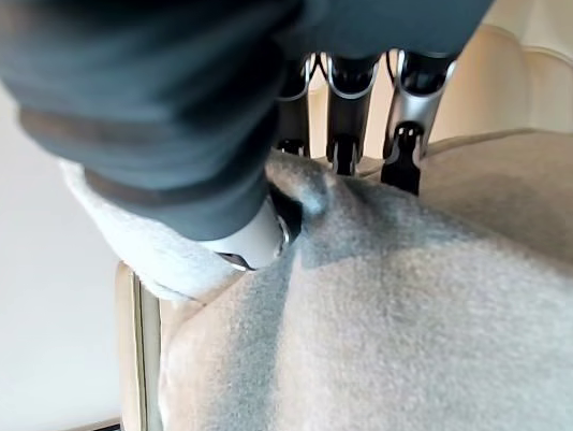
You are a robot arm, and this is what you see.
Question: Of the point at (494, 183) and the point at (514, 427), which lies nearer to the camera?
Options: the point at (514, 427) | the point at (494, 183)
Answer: the point at (514, 427)

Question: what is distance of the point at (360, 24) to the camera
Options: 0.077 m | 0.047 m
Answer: 0.077 m

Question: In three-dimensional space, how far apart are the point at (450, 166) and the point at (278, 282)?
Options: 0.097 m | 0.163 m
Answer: 0.097 m

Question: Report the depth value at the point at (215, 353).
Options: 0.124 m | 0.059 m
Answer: 0.124 m

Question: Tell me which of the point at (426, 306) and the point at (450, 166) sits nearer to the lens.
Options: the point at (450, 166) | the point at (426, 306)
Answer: the point at (426, 306)

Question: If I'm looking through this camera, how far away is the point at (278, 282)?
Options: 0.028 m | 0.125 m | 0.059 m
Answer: 0.125 m

